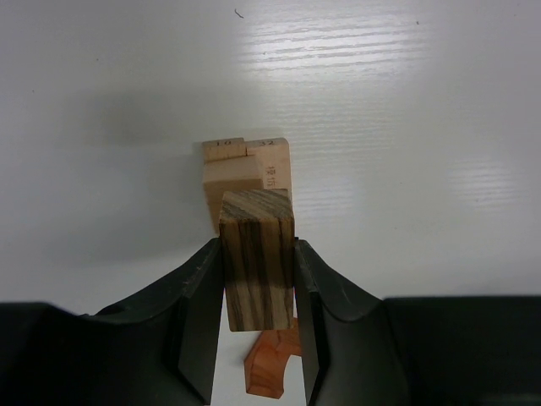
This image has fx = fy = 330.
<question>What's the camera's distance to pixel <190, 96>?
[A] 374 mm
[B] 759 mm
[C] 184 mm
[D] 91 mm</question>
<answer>[C] 184 mm</answer>
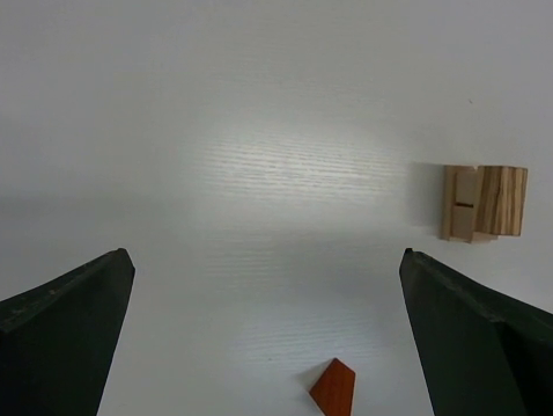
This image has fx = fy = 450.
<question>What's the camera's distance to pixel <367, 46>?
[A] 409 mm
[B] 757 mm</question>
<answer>[A] 409 mm</answer>
